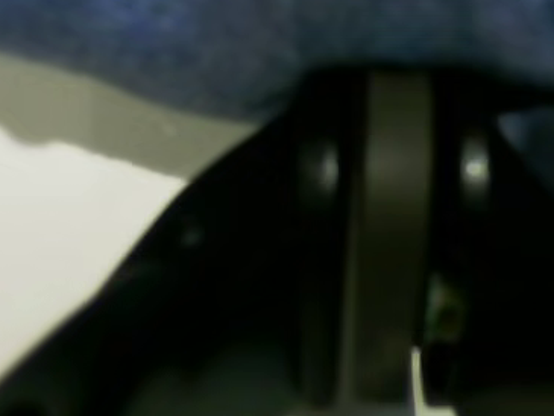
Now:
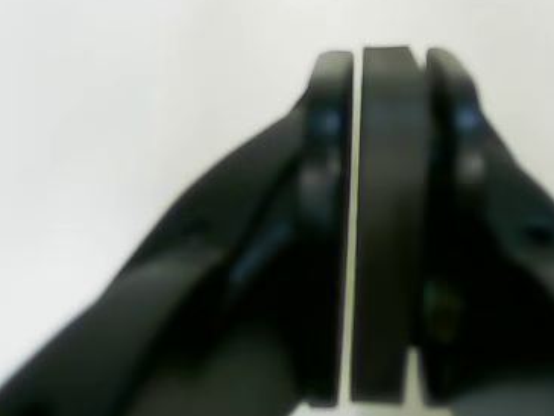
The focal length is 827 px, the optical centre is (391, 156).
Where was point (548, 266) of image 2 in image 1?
on the gripper
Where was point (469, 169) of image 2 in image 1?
on the gripper
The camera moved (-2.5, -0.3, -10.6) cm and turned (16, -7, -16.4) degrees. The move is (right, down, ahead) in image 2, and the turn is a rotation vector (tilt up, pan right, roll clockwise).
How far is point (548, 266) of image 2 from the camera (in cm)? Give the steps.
Same point in image 1: it moves with the camera, so can't triangulate
Depth ≈ 8.1 cm
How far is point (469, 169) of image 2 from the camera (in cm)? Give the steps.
Same point in image 1: it moves with the camera, so can't triangulate
Depth ≈ 9.5 cm
